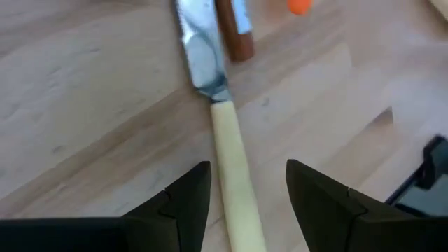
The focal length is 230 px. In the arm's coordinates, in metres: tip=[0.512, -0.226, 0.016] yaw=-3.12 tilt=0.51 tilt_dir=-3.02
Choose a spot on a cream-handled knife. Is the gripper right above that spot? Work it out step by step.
Cream-handled knife: at (234, 175)
Spot straight below the gripper: (241, 164)
Offset right in the picture ~ -0.004 m
Offset up in the picture ~ -0.005 m
Picture right, in the arm's axes = (cos(yaw), sin(yaw)) = (cos(-3.12), sin(-3.12)) = (-1.000, -0.022)
Picture up, in the arm's axes = (-sin(yaw), cos(yaw)) = (0.022, -1.000)
Move = offset right * picture right + offset up * picture up = -0.004 * (-1.000, -0.022) + (-0.005) * (0.022, -1.000) = (0.004, 0.005) m
Goal = tip + move = (0.512, -0.226) + (0.004, 0.005) = (0.516, -0.221) m
Distance to move = sqrt(0.004**2 + 0.005**2) = 0.006 m
Lined up (within 0.02 m)? 0.006 < 0.02, so yes
